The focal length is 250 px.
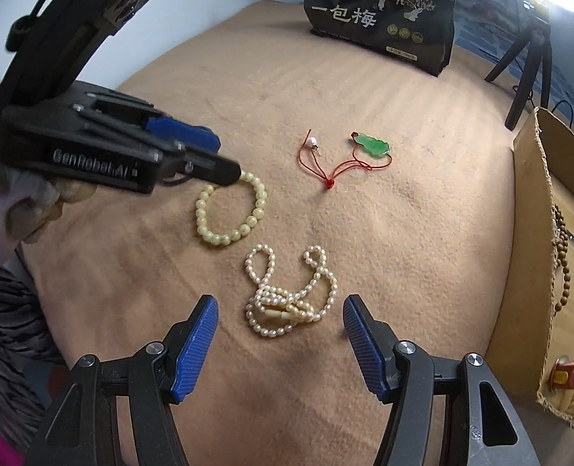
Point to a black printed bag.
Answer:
[382, 15]

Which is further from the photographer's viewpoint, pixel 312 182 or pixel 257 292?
pixel 312 182

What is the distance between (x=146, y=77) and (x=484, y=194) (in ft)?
1.654

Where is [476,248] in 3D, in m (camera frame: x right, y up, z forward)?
(0.137, -0.011, 0.142)

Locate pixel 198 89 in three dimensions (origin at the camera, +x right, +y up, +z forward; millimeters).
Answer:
(-111, 184, 266)

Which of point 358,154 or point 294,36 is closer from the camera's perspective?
point 358,154

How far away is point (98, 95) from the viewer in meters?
0.106

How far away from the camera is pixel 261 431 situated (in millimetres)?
113

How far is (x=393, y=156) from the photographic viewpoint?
18.4cm

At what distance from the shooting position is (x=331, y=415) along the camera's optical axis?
0.372 ft

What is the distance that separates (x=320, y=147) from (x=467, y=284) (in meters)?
0.154

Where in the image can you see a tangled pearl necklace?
[285,294]

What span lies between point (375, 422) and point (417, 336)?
0.058m

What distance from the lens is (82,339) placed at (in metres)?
0.146

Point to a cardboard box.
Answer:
(560, 225)

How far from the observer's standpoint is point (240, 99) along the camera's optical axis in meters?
0.242

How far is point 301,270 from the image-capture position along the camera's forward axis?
15.3cm

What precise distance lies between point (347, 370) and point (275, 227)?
10.3cm

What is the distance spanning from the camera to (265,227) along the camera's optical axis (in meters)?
0.170

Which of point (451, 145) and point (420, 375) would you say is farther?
point (451, 145)
